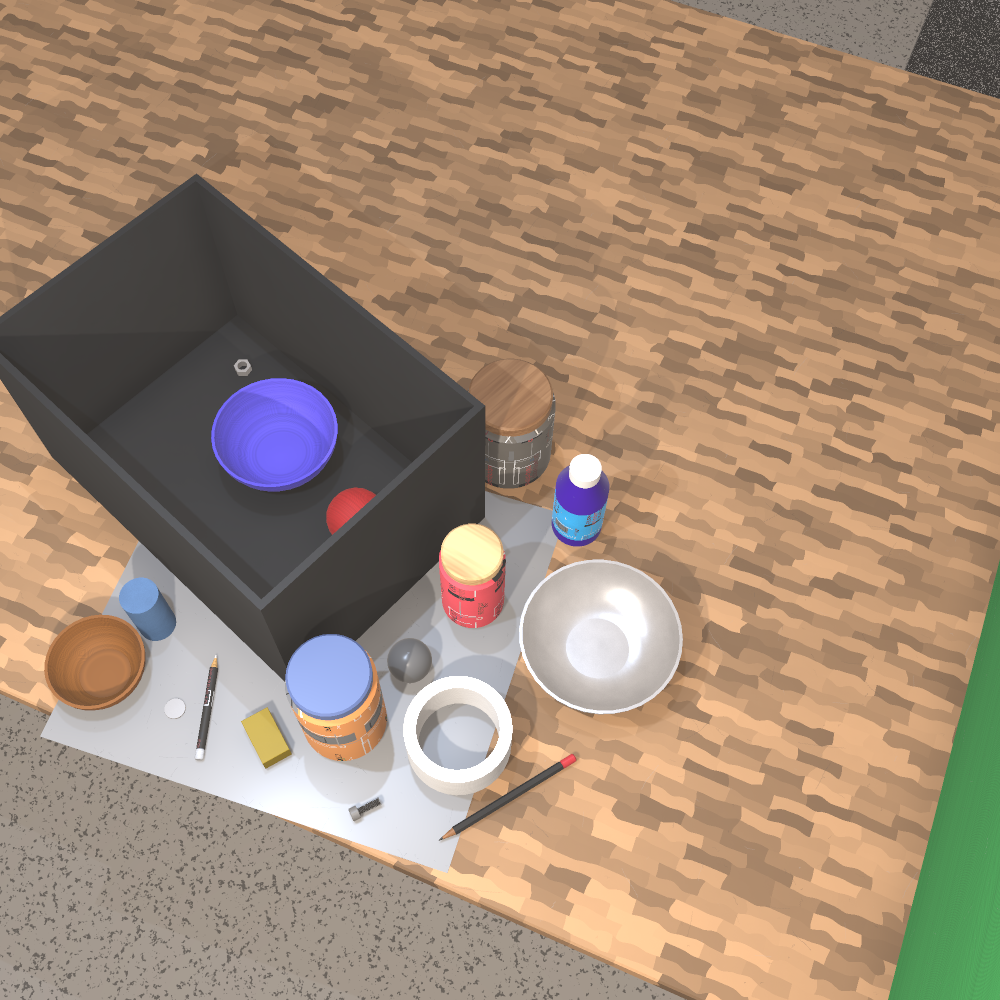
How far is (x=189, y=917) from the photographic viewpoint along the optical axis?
1.928 meters

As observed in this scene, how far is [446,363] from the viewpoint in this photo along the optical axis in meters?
1.315

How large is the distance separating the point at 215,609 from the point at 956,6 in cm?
156.4

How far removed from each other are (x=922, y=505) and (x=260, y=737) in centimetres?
70.8

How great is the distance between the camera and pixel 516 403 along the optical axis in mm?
1152

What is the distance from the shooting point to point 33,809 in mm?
2003

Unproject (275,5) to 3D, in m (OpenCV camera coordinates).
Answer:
(-0.294, -0.647, 1.563)

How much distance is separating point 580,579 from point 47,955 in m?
1.257

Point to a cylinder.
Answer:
[147, 609]

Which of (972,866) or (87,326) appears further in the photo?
(87,326)

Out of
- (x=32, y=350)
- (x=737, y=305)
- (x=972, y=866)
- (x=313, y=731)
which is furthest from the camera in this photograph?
(x=737, y=305)

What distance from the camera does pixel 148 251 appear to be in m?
1.156

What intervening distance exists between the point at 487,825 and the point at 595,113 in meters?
0.881

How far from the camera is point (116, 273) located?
1141 mm

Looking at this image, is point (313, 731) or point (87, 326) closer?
point (313, 731)

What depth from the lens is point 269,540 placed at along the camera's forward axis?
3.977 ft

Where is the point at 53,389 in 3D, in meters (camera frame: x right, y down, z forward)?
(-0.440, -0.109, 1.178)

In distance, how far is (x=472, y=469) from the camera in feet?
3.646
